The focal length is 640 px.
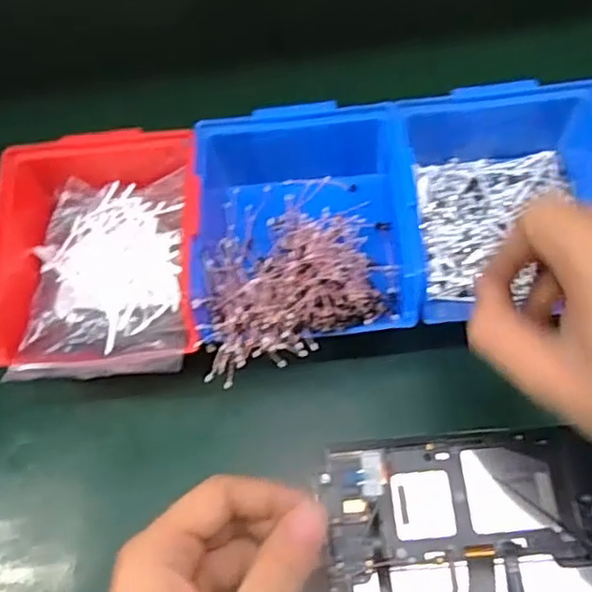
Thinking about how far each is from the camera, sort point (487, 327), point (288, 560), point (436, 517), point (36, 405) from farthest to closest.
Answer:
point (36, 405)
point (436, 517)
point (487, 327)
point (288, 560)

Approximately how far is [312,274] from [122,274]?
113mm

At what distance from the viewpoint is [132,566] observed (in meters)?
0.25

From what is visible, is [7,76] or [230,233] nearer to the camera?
[230,233]

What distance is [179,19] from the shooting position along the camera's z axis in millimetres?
924

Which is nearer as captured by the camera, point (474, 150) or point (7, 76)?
point (474, 150)

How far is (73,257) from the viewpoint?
39.4 cm

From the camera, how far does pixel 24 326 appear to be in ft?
1.21

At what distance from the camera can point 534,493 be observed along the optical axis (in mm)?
326

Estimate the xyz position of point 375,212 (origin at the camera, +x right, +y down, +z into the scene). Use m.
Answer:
(0.052, -0.055, 0.421)

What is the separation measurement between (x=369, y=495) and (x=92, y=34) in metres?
0.79

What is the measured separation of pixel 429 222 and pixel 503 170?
6.5 cm

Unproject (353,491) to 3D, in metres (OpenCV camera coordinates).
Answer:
(0.030, 0.101, 0.330)

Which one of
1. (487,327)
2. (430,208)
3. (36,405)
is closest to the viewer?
(487,327)

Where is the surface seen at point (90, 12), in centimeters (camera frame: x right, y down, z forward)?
(-28.0, -38.5, 87.7)

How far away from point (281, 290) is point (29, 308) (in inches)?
5.87

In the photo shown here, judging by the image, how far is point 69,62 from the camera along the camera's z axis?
0.87 meters

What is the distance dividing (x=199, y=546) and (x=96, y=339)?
14.6 cm

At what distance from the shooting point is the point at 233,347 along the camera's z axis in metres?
0.35

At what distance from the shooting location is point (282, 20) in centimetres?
95.2

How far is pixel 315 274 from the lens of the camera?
0.37m

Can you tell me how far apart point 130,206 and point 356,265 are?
15.0 cm

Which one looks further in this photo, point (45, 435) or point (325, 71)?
point (325, 71)
